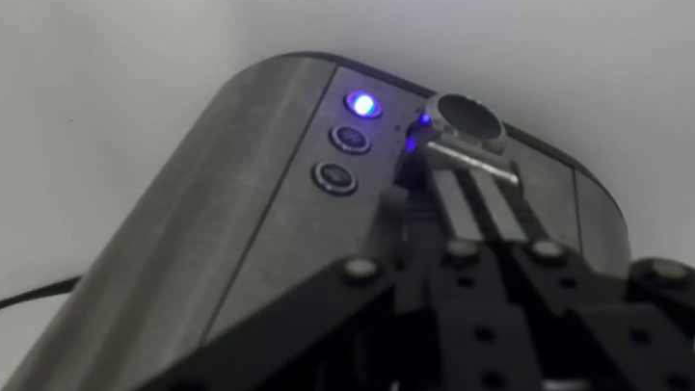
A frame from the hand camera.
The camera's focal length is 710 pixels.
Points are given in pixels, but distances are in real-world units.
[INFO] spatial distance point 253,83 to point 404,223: 7.0 centimeters.
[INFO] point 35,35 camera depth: 26.7 centimeters.
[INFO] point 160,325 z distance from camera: 13.7 centimeters.
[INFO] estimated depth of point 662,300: 11.8 centimeters.
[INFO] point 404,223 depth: 17.6 centimeters.
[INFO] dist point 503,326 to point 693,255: 18.4 centimeters.
